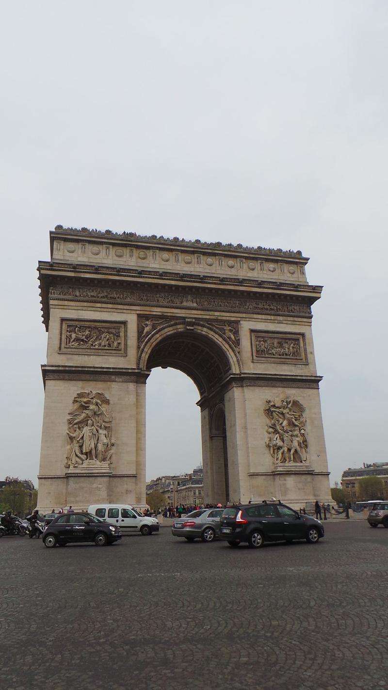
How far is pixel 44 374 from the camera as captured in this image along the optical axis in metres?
27.4

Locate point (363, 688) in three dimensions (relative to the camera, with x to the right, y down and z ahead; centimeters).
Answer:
(130, 262, 387)

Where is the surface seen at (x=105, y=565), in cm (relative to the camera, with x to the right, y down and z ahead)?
(-196, 488, 1121)

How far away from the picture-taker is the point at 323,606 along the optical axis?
6465mm

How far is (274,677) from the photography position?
4.12 m

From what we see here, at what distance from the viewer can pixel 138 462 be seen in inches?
1077

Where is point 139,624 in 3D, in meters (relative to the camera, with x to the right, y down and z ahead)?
(-0.62, 3.20, 5.80)

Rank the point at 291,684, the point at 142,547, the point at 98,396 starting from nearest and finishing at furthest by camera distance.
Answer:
the point at 291,684 < the point at 142,547 < the point at 98,396

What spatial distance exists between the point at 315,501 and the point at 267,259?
50.6 feet

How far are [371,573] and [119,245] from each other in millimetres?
25159

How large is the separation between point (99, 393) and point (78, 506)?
19.4 ft

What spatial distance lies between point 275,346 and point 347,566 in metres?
22.3

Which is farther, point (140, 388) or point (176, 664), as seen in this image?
point (140, 388)

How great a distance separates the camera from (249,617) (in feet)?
19.7

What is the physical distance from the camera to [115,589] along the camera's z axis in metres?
8.09

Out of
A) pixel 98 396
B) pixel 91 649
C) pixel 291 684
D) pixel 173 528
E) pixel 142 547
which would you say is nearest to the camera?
pixel 291 684

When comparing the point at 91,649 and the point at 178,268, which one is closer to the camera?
the point at 91,649

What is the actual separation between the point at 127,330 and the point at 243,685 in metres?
25.9

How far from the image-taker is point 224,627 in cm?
559

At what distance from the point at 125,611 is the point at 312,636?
2.49 metres

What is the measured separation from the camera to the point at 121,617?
6.12 meters

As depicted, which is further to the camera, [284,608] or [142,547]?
[142,547]

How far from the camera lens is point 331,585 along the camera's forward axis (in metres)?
7.92
